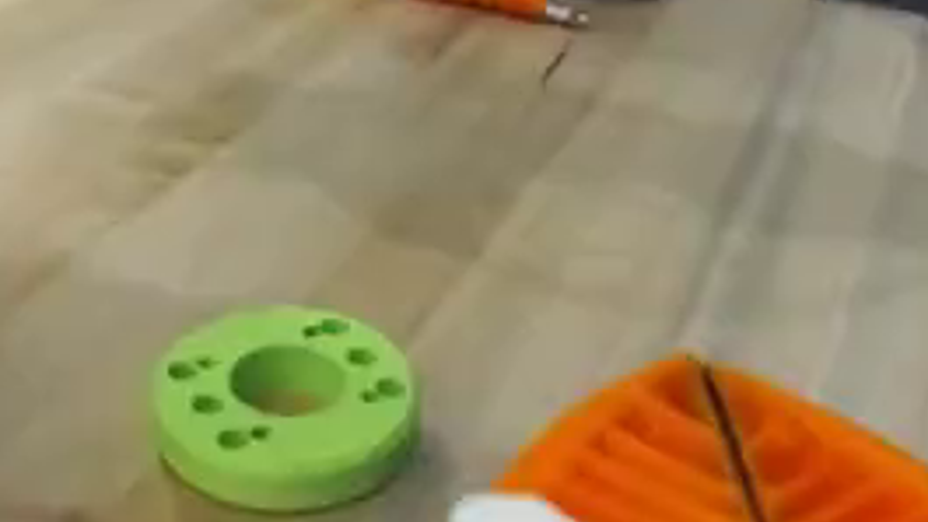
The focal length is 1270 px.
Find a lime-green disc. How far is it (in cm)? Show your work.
Position in the image: (285, 394)
Edge pixels: (160, 427), (413, 391)
Apparent span = √((413 − 160)² + (427 − 391)²) = 256 px
Actual span ≈ 8.3 cm
Depth = focal length × actual span / apparent span = 1270 × 8.3 / 256 = 41.2 cm
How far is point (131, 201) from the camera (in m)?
0.54
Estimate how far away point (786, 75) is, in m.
0.70
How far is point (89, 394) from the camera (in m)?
0.44
